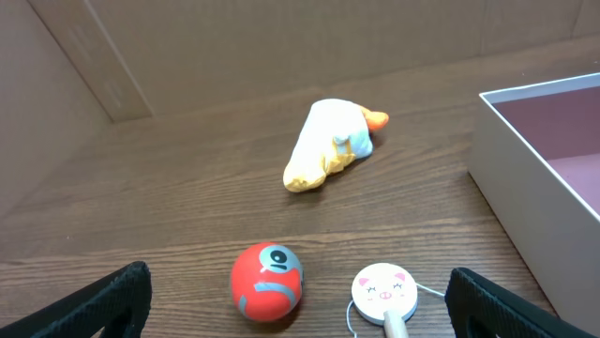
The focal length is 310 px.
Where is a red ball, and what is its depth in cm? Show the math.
Position in the image: (267, 272)
Endpoints: (231, 282), (303, 282)
Size in pixels = 303 - 231 = 72 px
Physical size ≈ 5.5 cm
Distance from the camera = focal length * physical size / size in pixels = 310 * 5.5 / 72 = 23.7 cm
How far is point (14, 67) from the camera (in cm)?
51.2
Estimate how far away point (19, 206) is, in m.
0.492
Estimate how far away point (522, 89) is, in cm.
26.6
